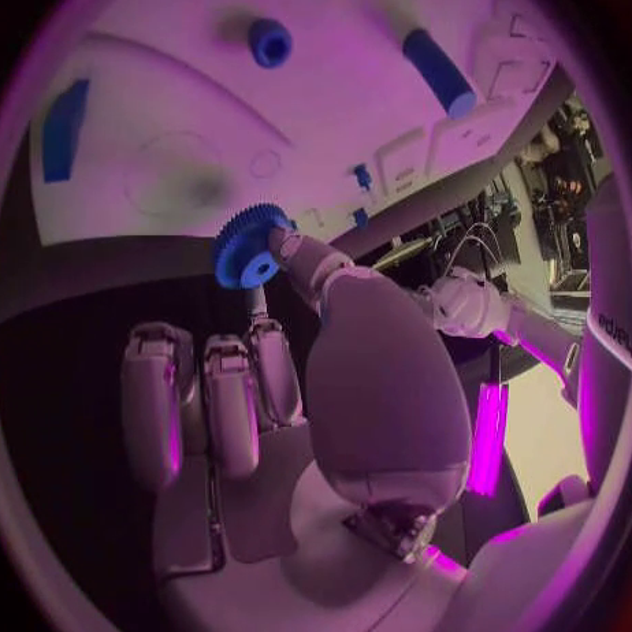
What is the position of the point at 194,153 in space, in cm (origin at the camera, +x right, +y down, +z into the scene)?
(-6.8, -7.5, 7.6)

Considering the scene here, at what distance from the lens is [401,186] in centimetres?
21.6

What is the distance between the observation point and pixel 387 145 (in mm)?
138

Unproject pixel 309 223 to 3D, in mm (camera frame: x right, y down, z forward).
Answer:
(-8, -101, 239)

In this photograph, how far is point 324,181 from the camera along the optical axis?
0.539 feet

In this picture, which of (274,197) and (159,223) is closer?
(159,223)

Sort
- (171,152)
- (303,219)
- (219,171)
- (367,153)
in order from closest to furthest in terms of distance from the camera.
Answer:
(171,152) < (219,171) < (367,153) < (303,219)

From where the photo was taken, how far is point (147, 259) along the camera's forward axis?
13.5cm

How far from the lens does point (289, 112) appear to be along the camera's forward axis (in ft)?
0.26

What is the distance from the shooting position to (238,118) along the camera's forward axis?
0.232 feet

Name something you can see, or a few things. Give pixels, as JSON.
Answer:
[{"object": "blue toothed gear", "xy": [251, 244]}]

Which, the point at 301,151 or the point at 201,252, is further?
the point at 201,252

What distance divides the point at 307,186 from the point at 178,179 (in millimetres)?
114

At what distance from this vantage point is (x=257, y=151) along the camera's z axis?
0.10 m

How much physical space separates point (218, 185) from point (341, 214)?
0.610 feet

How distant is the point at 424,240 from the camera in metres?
1.30

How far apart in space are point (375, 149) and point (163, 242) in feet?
0.69

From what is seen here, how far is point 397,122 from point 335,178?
74 mm
